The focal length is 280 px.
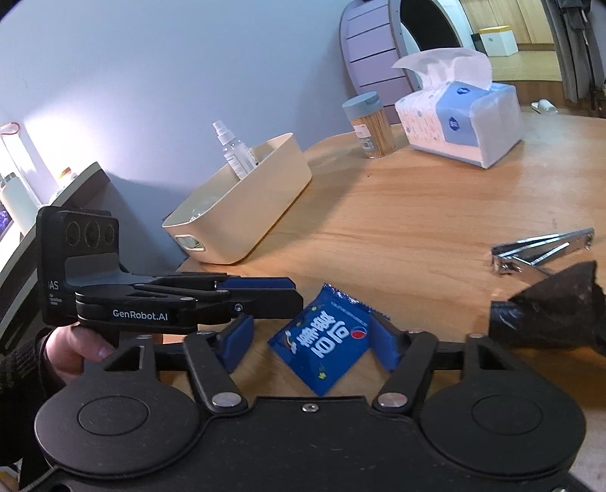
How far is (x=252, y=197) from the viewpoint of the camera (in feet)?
0.922

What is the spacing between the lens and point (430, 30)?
977mm

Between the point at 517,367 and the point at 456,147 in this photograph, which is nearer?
the point at 517,367

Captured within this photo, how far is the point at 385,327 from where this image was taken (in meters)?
0.111

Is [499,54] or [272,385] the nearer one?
[272,385]

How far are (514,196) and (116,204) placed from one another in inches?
33.57

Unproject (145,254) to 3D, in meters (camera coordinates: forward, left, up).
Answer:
(0.736, 0.476, 0.001)

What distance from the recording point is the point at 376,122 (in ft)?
0.961

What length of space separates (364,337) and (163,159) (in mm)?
784

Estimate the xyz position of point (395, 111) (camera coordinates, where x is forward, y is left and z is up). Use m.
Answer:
(0.923, -0.320, 0.527)

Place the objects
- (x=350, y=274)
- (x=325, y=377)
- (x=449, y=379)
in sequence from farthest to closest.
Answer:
1. (x=350, y=274)
2. (x=325, y=377)
3. (x=449, y=379)

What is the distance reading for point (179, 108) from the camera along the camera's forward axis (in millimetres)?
693

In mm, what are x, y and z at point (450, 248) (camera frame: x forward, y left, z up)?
(170, -93, 4)

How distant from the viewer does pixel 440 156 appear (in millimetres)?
259

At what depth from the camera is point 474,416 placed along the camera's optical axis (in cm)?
4.7

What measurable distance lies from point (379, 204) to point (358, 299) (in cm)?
10.6

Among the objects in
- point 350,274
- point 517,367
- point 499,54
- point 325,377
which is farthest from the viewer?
point 499,54

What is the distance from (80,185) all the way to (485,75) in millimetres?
490

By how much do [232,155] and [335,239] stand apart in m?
0.219

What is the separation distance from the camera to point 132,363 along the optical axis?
0.238 ft

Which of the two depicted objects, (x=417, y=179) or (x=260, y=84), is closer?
(x=417, y=179)

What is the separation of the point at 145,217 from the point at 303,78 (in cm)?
71.8

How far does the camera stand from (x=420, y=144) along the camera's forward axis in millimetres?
272
